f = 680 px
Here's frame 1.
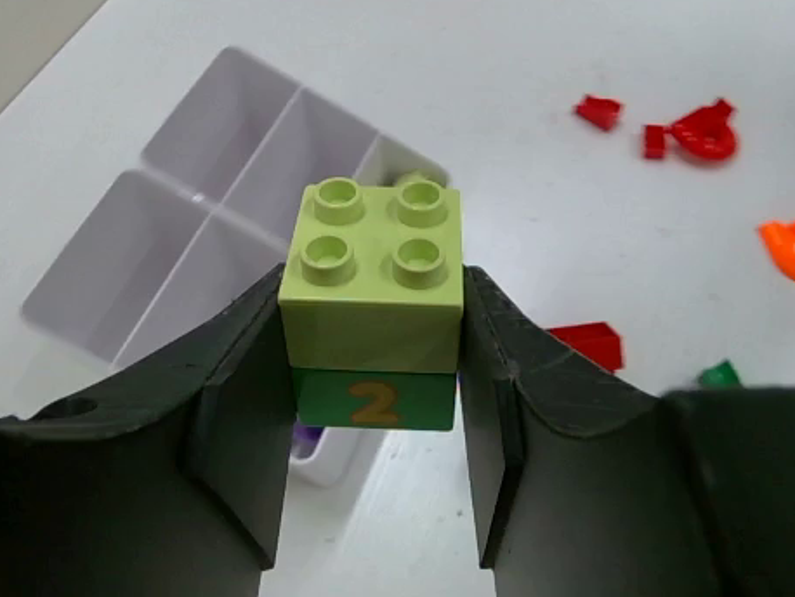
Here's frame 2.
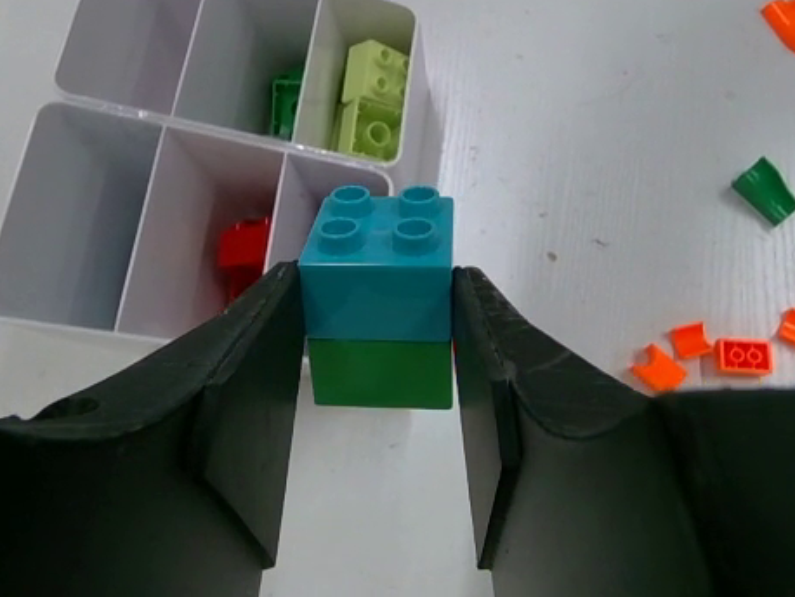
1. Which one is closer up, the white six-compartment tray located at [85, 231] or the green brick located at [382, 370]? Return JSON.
{"estimate": "green brick"}
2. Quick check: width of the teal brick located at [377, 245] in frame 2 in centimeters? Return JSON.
{"estimate_cm": 3.1}
